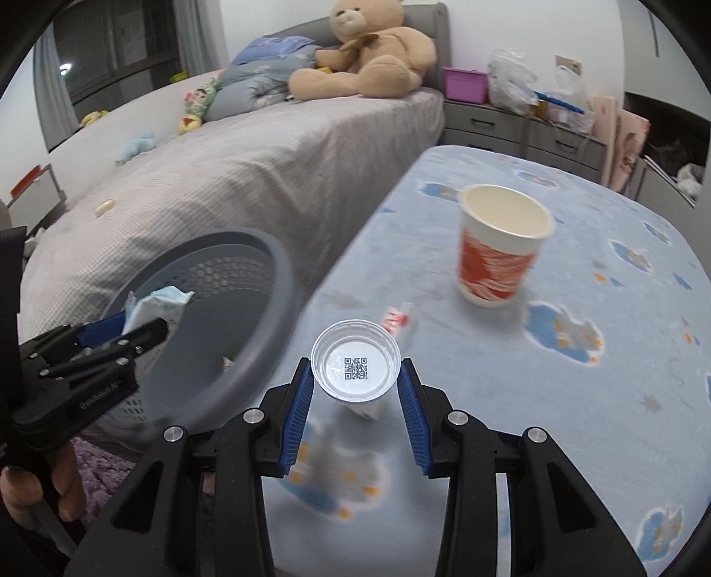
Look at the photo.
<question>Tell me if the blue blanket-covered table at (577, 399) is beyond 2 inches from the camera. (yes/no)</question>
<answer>yes</answer>
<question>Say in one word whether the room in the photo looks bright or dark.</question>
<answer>Bright</answer>
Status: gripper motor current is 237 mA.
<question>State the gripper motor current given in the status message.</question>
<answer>The gripper motor current is 237 mA.</answer>
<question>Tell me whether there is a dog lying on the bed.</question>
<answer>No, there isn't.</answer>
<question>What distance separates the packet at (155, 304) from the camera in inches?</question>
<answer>roughly 6.2 inches</answer>
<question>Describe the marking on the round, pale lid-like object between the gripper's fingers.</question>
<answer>A black QR code</answer>
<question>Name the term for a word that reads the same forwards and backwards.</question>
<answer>A palindrome</answer>
